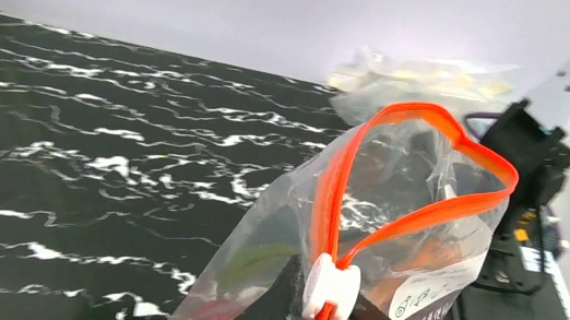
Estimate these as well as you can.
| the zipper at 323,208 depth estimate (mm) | 116 |
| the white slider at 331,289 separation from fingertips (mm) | 60 |
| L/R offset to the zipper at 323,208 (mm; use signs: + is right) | 1 |
